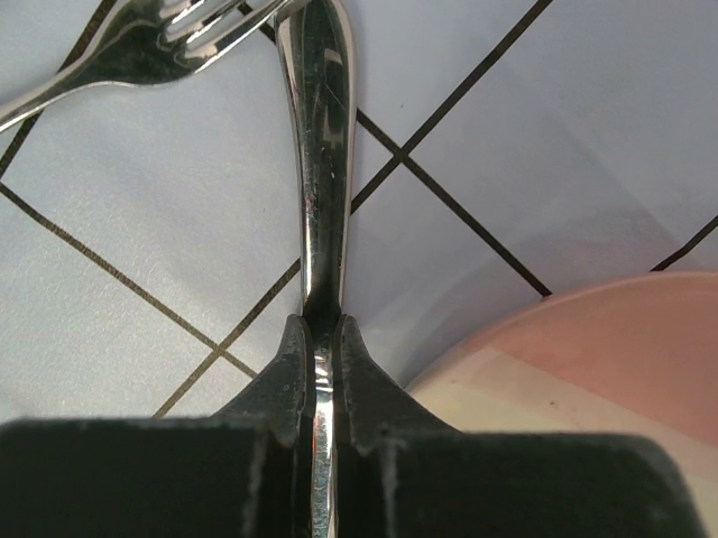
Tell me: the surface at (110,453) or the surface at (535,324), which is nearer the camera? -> the surface at (110,453)
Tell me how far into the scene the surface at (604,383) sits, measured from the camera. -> 15.6 cm
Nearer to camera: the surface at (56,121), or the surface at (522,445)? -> the surface at (522,445)
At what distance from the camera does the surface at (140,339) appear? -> 15.1 cm
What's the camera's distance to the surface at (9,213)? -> 13.4 cm
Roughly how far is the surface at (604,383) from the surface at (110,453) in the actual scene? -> 15.9 cm
